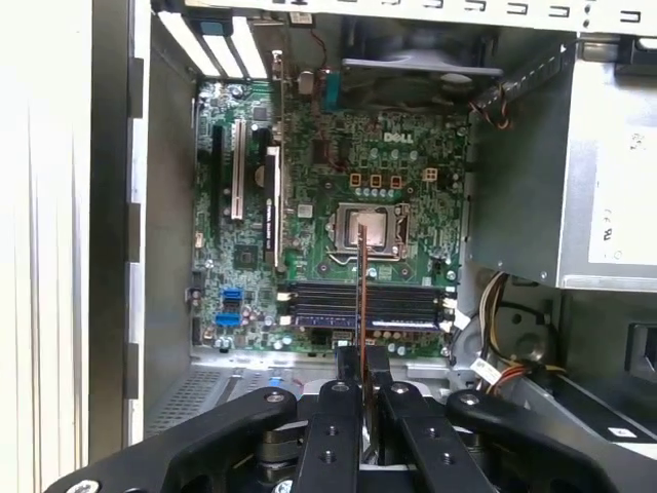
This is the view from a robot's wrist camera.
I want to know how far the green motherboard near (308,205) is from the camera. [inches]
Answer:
Around 14.6 in
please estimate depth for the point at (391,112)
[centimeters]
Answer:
Around 36.7 cm
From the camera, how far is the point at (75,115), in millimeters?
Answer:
Around 374 mm
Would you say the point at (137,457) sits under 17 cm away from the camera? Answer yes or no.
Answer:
Yes
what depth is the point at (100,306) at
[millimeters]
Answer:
Around 217 mm
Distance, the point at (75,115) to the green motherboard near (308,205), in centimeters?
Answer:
Around 23.3 cm
